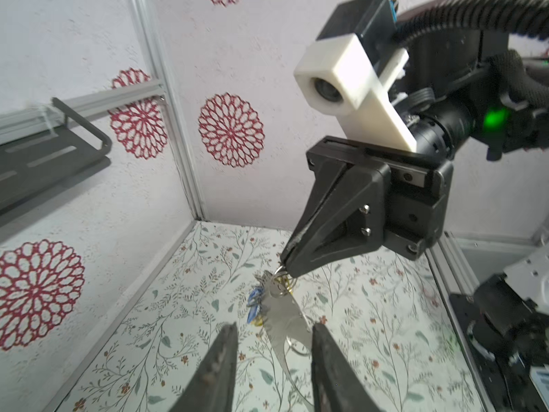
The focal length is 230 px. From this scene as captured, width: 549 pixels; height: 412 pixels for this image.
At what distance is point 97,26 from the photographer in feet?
1.544

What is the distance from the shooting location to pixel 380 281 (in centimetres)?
57.3

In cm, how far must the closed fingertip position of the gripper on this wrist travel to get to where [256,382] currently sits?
41.1

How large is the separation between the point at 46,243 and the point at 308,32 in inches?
25.87

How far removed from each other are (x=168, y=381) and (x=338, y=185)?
0.481 m

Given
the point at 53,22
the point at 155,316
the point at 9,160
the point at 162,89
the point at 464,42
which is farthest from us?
the point at 162,89

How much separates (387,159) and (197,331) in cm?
50.7

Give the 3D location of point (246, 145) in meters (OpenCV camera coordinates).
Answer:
(-0.087, -0.171, 0.695)

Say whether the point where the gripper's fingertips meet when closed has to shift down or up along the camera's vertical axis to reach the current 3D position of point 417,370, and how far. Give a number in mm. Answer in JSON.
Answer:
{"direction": "down", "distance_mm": 227}

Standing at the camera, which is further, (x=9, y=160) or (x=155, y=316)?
(x=155, y=316)

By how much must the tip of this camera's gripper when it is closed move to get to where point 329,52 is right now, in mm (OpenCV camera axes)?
(29, -122, 21)

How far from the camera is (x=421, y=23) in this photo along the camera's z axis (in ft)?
0.375

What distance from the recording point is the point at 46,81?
15.57 inches

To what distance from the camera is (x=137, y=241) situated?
62.2cm

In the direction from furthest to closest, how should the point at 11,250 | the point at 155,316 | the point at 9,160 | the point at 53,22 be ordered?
the point at 155,316, the point at 53,22, the point at 11,250, the point at 9,160

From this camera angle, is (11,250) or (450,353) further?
(450,353)

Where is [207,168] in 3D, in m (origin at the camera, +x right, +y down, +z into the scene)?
(-0.225, -0.117, 0.773)

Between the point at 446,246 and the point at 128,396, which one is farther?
the point at 446,246

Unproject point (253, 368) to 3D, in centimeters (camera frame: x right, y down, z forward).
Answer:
(-4.1, 28.7, 43.9)

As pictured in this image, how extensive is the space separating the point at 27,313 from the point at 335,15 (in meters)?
0.603

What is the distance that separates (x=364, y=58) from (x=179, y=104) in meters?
0.679

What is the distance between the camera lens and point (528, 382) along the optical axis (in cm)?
38.9

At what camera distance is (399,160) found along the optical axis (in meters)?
0.155

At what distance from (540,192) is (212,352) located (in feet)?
2.759

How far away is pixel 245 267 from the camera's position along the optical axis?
63.4 cm

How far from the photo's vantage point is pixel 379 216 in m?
0.162

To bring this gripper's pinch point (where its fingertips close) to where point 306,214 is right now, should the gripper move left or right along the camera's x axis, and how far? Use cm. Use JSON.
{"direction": "right", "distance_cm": 2.3}
